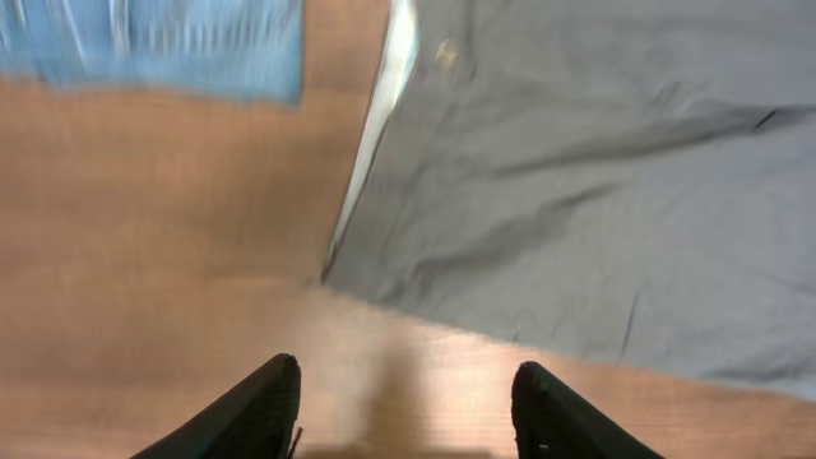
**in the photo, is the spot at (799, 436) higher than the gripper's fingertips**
no

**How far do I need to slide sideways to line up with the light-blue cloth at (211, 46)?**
left: 14.7 centimetres

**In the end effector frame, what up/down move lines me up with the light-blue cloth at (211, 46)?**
up: 6.1 centimetres

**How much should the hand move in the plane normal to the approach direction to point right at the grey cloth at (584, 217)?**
right: 15.7 centimetres; down: 8.0 centimetres

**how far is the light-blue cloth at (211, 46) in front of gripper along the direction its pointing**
26.2 centimetres

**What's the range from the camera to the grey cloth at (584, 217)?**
37.0 centimetres

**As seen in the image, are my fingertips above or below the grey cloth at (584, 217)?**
below

